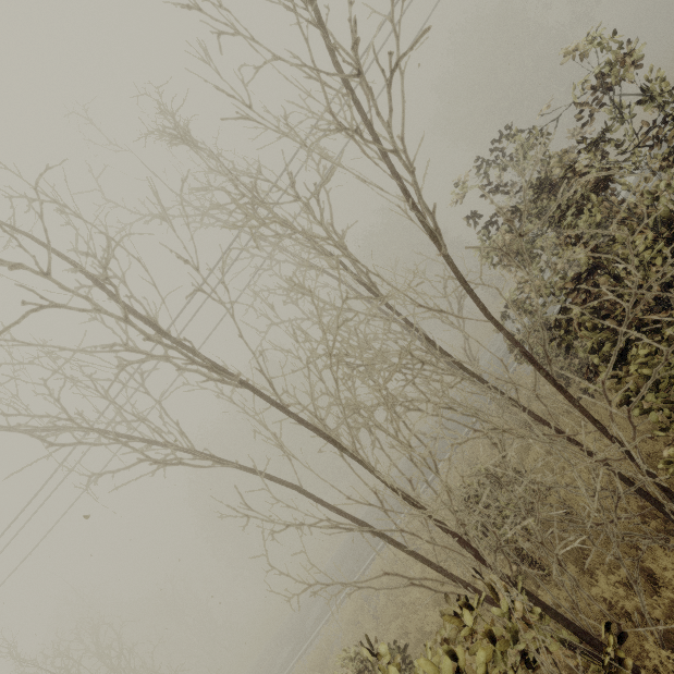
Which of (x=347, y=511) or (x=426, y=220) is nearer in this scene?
(x=426, y=220)

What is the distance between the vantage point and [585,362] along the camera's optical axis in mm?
8470

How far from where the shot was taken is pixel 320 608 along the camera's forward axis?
17.9m

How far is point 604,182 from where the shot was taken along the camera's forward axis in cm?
476

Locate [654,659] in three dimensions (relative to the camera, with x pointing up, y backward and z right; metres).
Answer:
(-4.14, -4.45, 4.09)

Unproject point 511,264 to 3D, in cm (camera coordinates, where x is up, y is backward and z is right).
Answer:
(160, -766, 384)

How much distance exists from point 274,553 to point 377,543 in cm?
2762

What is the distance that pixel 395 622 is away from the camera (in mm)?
10592

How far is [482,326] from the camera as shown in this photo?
2718cm

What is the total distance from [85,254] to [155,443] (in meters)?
3.39

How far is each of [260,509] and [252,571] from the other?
11066 millimetres

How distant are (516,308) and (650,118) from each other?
28.3 meters

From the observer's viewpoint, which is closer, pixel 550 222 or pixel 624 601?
pixel 624 601

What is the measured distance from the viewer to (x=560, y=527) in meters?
6.91

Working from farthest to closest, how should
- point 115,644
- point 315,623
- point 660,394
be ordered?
point 115,644 → point 315,623 → point 660,394

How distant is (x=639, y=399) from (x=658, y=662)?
10.4ft

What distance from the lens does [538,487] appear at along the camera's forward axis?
295 cm

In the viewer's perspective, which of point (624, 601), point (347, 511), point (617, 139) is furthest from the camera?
point (347, 511)

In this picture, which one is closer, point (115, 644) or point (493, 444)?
point (493, 444)

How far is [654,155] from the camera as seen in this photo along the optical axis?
462 centimetres

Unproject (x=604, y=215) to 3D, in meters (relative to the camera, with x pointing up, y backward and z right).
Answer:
(1.71, -4.88, 3.77)

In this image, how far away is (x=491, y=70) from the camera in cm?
3498
